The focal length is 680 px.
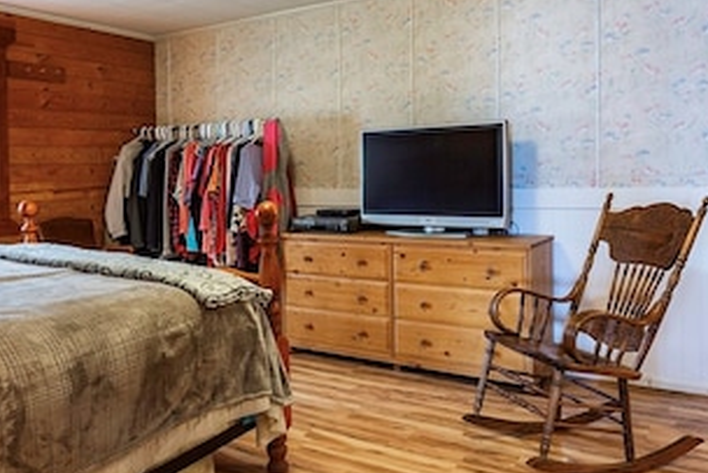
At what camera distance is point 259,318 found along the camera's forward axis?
2.50 m

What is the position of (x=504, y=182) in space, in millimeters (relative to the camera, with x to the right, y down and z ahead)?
(790, -307, 3920)

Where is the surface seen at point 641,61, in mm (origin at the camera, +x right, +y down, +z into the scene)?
(1463, -927, 3800)

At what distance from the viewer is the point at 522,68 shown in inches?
161

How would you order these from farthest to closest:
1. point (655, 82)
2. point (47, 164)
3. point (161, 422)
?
point (47, 164) → point (655, 82) → point (161, 422)

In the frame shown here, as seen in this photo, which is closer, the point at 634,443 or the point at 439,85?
the point at 634,443

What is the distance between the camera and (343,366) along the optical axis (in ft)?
13.7

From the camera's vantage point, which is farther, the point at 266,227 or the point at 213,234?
the point at 213,234

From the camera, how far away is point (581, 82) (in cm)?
395

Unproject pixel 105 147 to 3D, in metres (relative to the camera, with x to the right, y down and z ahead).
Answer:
(-1.90, -0.67, 4.94)

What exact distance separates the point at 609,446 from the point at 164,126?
3743 mm

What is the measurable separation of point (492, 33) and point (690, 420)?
7.30 feet

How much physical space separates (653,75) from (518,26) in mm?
749

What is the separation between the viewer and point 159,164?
4829 millimetres

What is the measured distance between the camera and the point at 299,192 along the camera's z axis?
490cm

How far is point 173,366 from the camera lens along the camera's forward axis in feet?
6.79

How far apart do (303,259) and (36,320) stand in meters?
2.60

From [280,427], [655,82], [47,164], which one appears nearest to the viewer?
[280,427]

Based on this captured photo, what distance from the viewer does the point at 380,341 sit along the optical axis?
4089 millimetres

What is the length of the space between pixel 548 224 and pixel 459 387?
106 cm

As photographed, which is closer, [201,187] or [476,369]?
[476,369]

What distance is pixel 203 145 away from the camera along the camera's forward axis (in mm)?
4725

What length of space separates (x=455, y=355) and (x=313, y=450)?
47.6 inches
